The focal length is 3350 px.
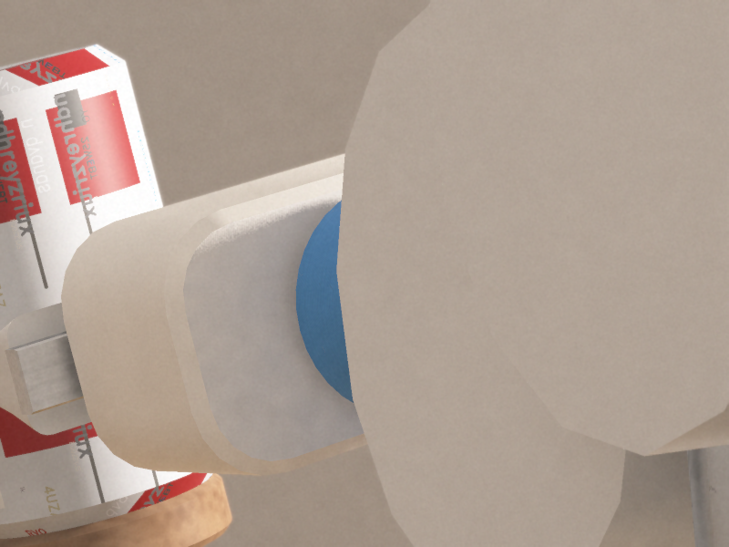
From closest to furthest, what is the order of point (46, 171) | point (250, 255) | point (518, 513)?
point (518, 513), point (250, 255), point (46, 171)

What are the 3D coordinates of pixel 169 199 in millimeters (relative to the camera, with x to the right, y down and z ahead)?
(-224, -85, 3828)

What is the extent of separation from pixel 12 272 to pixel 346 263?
233 mm

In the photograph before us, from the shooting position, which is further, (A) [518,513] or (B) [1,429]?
(B) [1,429]

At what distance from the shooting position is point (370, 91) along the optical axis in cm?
60.7

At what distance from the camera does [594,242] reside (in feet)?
1.623

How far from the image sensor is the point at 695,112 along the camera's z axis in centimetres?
46.6

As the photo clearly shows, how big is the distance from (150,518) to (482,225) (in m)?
0.342

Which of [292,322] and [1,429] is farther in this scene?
[1,429]

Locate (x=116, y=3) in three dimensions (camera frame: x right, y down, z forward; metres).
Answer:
(-0.282, -0.307, 3.804)

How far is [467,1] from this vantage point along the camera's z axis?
0.524m

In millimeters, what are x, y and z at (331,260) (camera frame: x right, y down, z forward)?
(-7, -3, 695)

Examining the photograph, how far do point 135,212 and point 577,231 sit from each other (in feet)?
1.205

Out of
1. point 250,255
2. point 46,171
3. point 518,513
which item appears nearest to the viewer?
point 518,513

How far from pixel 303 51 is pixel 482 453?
10.506 ft

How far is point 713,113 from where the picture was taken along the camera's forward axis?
0.461 m

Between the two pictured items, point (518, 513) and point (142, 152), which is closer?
point (518, 513)

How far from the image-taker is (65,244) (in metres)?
0.841

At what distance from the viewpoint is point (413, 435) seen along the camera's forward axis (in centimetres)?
60.5

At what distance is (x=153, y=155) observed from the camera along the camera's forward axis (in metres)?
3.824

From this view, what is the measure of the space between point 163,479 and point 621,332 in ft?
1.231

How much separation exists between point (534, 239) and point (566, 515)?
0.209ft

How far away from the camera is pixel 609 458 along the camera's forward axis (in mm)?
541
